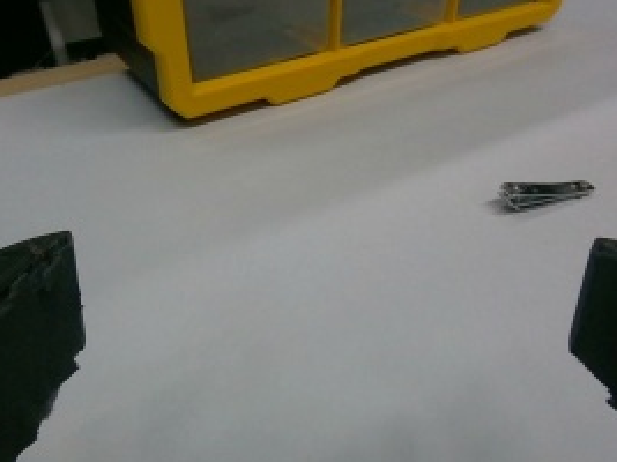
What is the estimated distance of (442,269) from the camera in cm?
23.5

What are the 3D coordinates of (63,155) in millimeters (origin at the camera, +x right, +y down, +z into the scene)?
(-153, -47, 304)

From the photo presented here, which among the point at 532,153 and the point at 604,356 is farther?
the point at 532,153

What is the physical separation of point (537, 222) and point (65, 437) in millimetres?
234

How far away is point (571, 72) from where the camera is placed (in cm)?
41.8

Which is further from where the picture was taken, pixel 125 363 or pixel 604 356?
pixel 125 363

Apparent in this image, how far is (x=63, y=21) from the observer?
1.440 metres

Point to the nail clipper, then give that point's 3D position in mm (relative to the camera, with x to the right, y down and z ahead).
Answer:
[546,195], at (125, -19, 271)

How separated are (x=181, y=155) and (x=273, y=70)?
0.097 meters

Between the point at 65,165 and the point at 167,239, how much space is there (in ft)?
0.335

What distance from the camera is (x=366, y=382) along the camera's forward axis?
18.6cm

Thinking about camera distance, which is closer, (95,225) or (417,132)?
(95,225)

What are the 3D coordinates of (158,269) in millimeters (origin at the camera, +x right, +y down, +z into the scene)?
(-70, 18, 229)

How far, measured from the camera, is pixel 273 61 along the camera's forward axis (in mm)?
358

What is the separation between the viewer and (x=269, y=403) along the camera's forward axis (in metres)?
0.178

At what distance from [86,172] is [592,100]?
0.355 m

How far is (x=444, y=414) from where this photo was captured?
177mm

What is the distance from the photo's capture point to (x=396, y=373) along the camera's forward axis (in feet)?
0.623
